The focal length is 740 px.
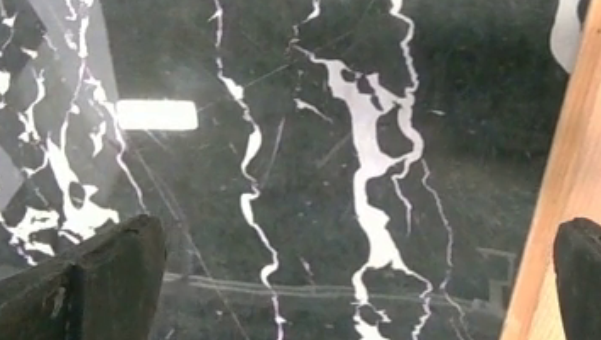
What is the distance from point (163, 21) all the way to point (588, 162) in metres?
0.121

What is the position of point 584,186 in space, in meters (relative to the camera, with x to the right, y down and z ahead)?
(0.074, 0.004, 0.184)

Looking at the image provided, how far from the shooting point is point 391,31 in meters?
0.188

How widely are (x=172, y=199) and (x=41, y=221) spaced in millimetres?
50

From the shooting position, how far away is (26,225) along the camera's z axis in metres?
0.256

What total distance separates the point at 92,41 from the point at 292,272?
3.53 inches

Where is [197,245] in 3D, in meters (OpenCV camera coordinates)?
(-0.031, 0.023, 0.235)

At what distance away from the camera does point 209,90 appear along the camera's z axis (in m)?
0.213

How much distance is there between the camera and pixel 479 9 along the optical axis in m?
0.179

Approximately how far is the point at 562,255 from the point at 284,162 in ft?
0.310

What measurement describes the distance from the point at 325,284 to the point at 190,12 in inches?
3.47

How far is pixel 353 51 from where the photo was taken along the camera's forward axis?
19.4 cm

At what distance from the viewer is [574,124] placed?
7.10 inches

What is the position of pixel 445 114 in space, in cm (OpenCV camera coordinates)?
(3.9, -1.5, 19.2)

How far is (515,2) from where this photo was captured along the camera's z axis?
17.5 centimetres

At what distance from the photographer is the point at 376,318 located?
8.77 inches

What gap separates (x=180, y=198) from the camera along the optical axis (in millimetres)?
230

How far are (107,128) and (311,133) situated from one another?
0.065 m
